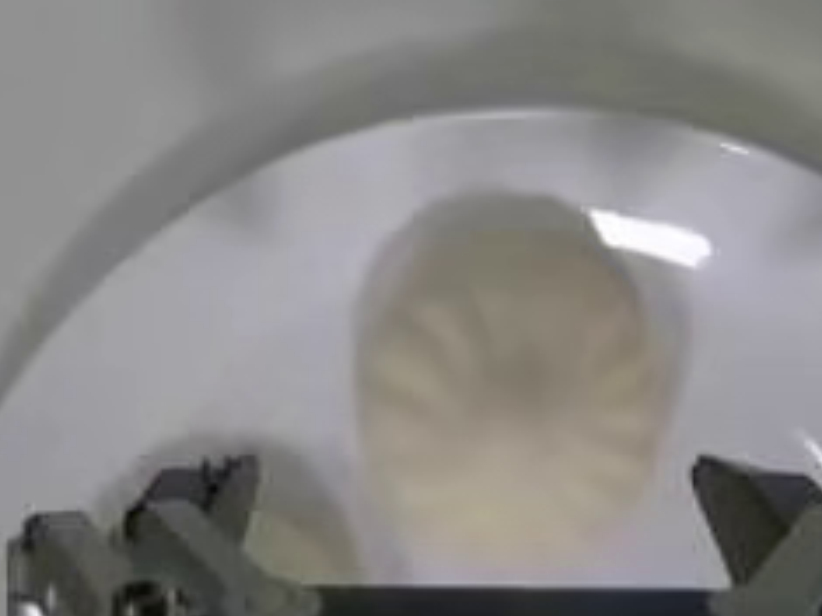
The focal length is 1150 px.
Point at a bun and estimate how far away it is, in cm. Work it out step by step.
Pixel: (512, 372)
Opposite edges: (515, 194), (515, 565)
Size in the image = 565 - 194 = 371 px
Physical size ≈ 9.9 cm
Distance from the camera = focal length · physical size / size in the image = 1150 · 9.9 / 371 = 30.7 cm
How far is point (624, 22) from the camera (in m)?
0.32
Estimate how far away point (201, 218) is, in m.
0.29
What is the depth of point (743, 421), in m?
0.30
